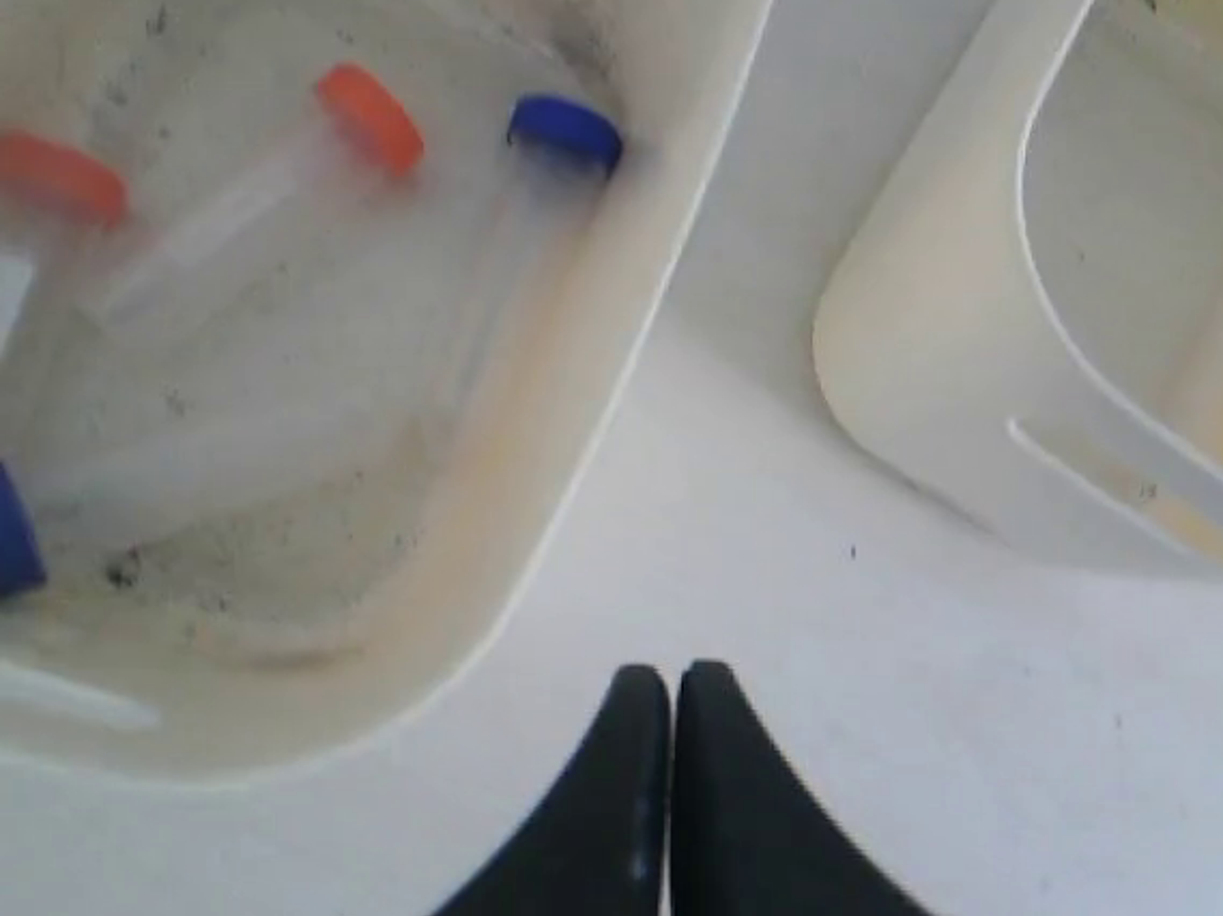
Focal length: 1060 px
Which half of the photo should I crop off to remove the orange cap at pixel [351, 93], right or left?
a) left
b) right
a) left
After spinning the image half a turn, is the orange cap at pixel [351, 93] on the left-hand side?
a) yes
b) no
b) no
